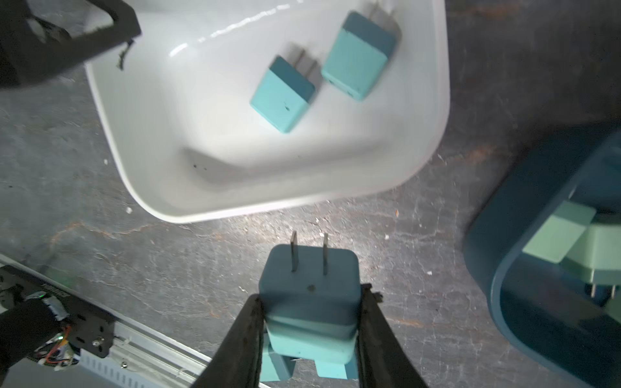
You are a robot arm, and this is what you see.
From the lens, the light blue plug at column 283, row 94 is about 18.3 centimetres away.
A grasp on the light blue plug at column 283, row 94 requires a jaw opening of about 4.3 centimetres.
